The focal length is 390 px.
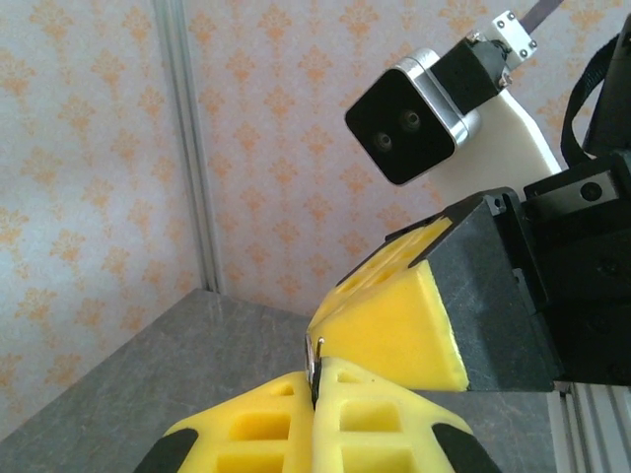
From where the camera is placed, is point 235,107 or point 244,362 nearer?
point 244,362

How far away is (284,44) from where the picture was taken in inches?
24.61

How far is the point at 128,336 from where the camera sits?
72.8 centimetres

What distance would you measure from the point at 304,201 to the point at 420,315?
2.095 ft

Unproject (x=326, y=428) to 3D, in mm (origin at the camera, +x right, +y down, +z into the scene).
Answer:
(3, 31, 63)

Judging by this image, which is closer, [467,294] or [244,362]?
[467,294]

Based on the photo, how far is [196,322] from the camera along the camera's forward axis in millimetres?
767

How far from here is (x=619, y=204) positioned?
115mm

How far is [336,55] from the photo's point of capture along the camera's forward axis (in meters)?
0.60

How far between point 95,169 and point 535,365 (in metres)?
0.66

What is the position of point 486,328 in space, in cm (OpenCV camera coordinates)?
(4.8, 2.5, 10.4)

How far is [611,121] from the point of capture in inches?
6.40

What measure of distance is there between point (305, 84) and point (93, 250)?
0.44m

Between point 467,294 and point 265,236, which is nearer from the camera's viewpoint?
point 467,294

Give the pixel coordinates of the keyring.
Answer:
(314,357)

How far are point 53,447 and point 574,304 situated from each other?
0.65m

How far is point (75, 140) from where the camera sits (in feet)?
1.88

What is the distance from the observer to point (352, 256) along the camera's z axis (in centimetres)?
73.5
